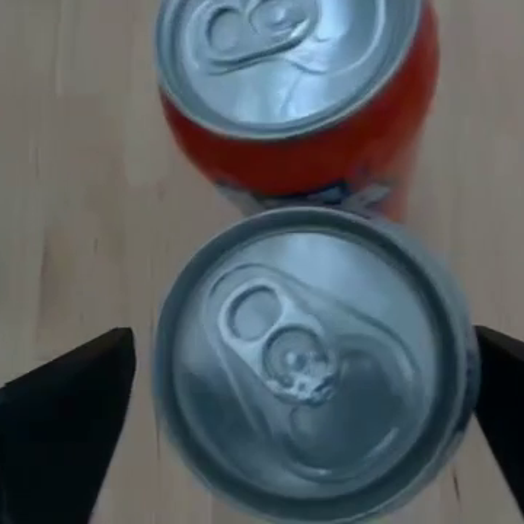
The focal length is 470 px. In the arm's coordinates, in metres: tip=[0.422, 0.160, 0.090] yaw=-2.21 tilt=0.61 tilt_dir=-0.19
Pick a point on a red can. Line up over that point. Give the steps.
Red can: pixel (299, 88)
Where the gripper would land: (288, 345)
Offset right in the picture ≈ 0.008 m
Offset up in the picture ≈ 0.047 m
Picture right, in the arm's axes = (cos(yaw), sin(yaw)) = (cos(-2.21), sin(-2.21)) = (-0.597, -0.803)
Picture up, in the arm's axes = (-sin(yaw), cos(yaw)) = (0.803, -0.597)
Move = offset right × picture right + offset up × picture up = 0.008 × (-0.597, -0.803) + 0.047 × (0.803, -0.597) = (0.033, -0.034) m
Goal = tip + move = (0.422, 0.160) + (0.033, -0.034) = (0.455, 0.126) m
Length of the move = √(0.033² + (-0.034)²) = 0.047 m
Lined up already (within 0.02 m)? 0.047 ≥ 0.02, so no
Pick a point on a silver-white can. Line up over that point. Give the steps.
Silver-white can: pixel (310, 363)
Where the gripper would land: (288, 345)
Offset right in the picture ≈ 0.009 m
Offset up in the picture ≈ -0.004 m
Picture right, in the arm's axes = (cos(yaw), sin(yaw)) = (cos(-2.21), sin(-2.21)) = (-0.597, -0.803)
Picture up, in the arm's axes = (-sin(yaw), cos(yaw)) = (0.803, -0.597)
Move = offset right × picture right + offset up × picture up = 0.009 × (-0.597, -0.803) + (-0.004) × (0.803, -0.597) = (-0.009, -0.005) m
Goal = tip + move = (0.422, 0.160) + (-0.009, -0.005) = (0.413, 0.155) m
Length of the move = √((-0.009)² + (-0.005)²) = 0.010 m
Lined up already (within 0.02 m)? 0.010 < 0.02, so yes
